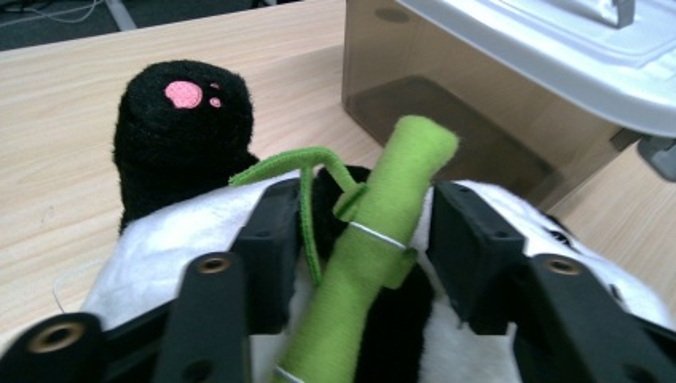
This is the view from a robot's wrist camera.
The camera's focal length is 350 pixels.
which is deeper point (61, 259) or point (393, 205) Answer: Point (61, 259)
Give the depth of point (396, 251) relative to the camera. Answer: 9.5 centimetres
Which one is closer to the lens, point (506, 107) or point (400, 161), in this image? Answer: Point (400, 161)
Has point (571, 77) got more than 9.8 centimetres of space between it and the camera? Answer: Yep
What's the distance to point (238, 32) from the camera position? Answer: 39.8 centimetres
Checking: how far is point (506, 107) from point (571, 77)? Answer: 4.3 centimetres
